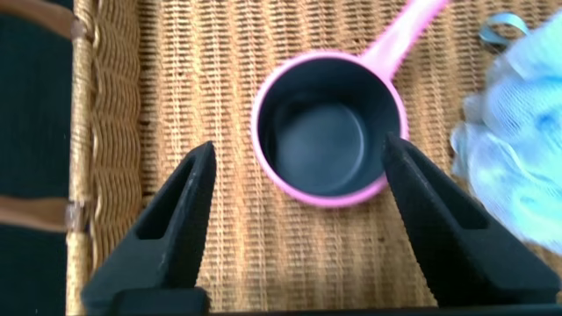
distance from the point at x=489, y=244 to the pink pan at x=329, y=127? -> 5.8 in
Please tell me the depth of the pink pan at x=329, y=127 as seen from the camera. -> 8.4 in
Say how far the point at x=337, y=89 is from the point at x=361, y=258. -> 4.8 in
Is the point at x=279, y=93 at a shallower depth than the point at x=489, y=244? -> no
